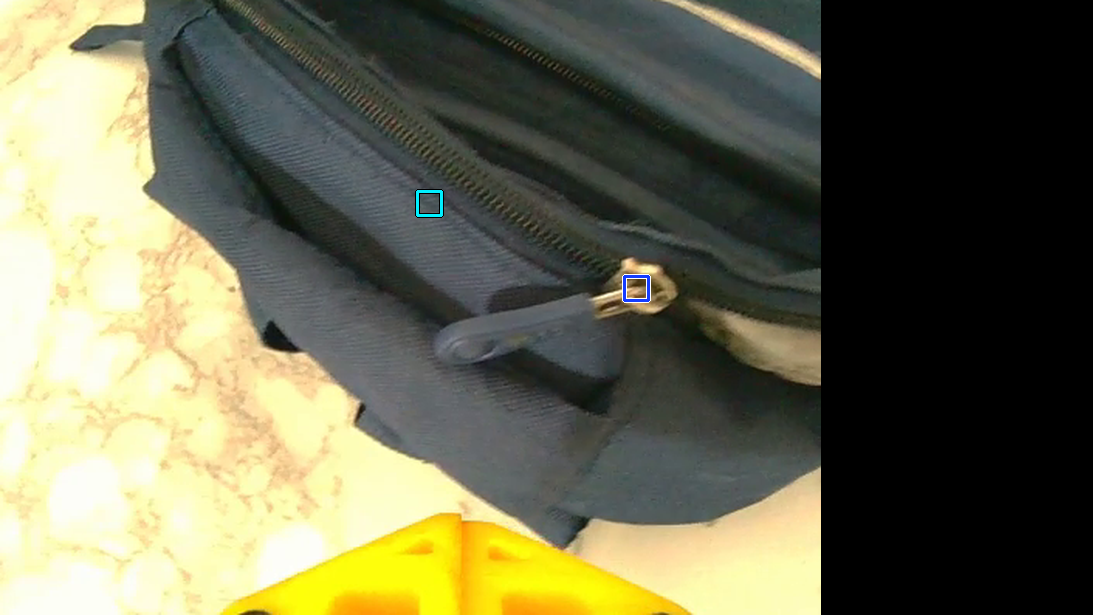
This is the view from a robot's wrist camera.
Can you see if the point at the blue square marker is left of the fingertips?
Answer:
No.
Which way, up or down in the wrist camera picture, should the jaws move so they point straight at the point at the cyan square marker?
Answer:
Shift up, then it points at the point at the cyan square marker.
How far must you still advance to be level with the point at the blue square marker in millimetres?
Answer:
35 mm more.
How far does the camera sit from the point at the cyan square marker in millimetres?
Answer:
Estimated at 122 mm.
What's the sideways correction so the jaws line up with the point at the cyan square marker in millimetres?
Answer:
It's 7 mm to the left.
